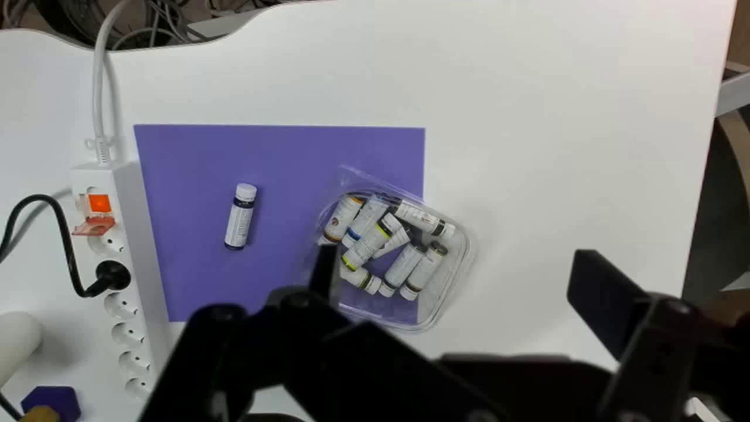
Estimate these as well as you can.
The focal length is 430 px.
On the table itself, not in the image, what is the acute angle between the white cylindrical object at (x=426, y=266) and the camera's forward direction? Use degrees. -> approximately 33°
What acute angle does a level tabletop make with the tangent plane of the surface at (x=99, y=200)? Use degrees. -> approximately 6°
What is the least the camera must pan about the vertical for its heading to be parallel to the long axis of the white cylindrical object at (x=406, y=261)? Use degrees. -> approximately 37°
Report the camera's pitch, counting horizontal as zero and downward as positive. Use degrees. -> approximately 70°
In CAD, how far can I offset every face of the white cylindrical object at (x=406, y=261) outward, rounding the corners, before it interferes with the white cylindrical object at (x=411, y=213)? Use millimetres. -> approximately 19 mm
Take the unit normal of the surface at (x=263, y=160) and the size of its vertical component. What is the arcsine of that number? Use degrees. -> approximately 89°
